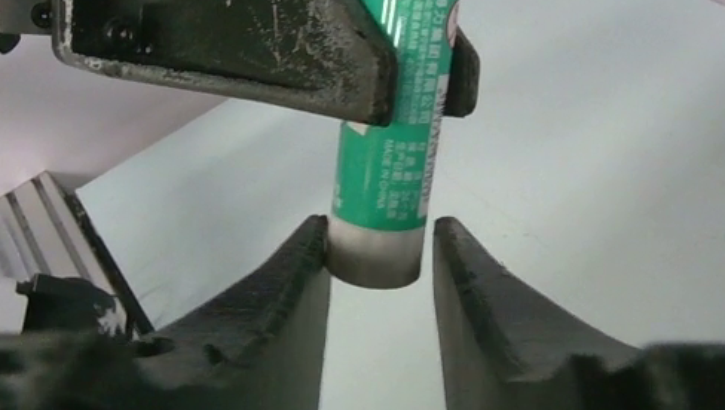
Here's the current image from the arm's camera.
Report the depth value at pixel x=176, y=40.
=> I'd say 0.134m.
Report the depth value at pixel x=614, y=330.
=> I'd say 0.501m.
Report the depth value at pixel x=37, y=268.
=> I'd say 0.631m.
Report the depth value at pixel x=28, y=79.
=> I'd say 0.648m.
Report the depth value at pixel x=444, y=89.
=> I'd say 0.116m.
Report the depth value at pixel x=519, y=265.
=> I'd say 0.550m.
